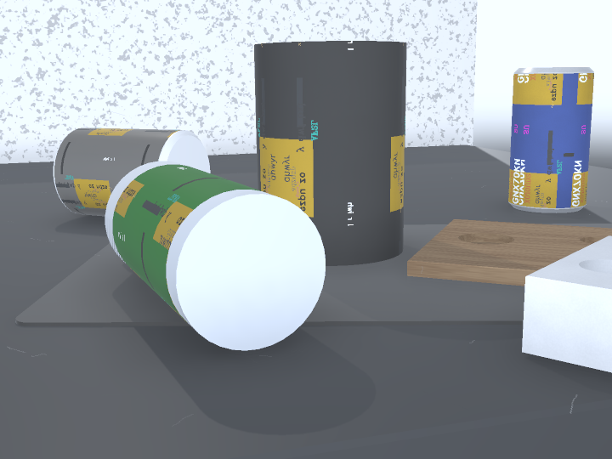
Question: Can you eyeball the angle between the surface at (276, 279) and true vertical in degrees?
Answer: 0

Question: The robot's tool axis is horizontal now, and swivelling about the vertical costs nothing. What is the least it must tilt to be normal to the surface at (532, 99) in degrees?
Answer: 0

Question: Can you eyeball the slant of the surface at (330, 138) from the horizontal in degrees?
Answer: 90

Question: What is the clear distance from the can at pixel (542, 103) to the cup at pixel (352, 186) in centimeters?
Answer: 17.5

